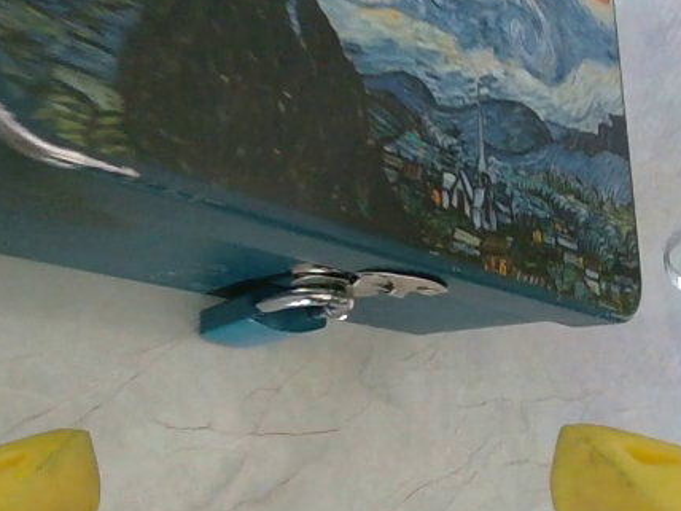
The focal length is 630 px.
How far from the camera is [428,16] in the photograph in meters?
0.133

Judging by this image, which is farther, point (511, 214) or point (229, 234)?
point (511, 214)

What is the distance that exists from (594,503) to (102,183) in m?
0.077

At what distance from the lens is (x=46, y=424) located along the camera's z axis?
13.9 cm

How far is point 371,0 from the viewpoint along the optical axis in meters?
0.122

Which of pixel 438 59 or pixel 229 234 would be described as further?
pixel 438 59

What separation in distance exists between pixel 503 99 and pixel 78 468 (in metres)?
0.117

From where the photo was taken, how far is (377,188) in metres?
0.114

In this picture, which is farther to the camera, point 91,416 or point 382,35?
point 91,416

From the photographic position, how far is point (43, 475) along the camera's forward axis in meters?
0.078

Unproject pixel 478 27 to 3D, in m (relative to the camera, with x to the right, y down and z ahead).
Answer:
(0.032, -0.054, 0.145)

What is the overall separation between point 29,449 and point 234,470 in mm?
93

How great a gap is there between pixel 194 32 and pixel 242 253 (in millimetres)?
51

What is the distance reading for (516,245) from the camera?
140 mm

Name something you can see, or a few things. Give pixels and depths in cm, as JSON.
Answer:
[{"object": "padlock", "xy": [272, 309], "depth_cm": 14.9}]

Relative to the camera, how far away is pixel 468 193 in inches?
5.19

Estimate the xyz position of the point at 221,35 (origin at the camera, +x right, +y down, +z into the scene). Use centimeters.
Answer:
(-1.9, -3.5, 9.6)

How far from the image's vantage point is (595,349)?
304 millimetres
